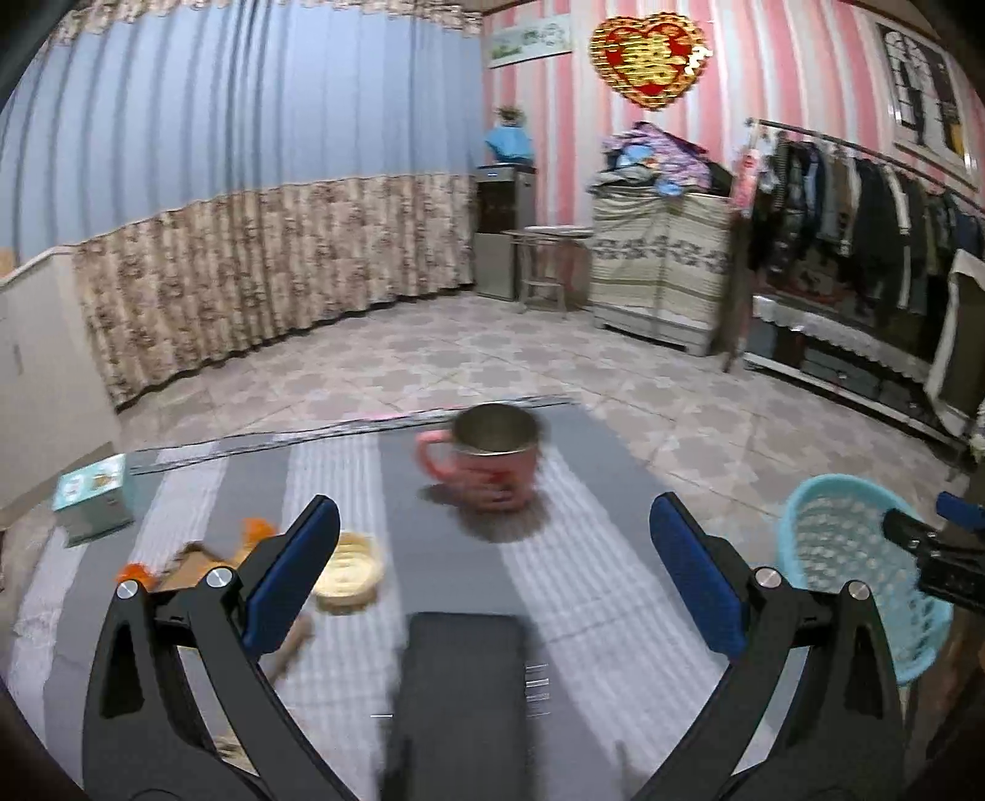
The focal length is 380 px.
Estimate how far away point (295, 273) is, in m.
2.038
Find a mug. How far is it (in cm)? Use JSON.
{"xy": [490, 468], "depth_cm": 26.3}
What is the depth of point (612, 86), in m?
1.840
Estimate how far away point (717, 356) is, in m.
1.836
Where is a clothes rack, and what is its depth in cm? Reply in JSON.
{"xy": [750, 121], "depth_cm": 123.1}
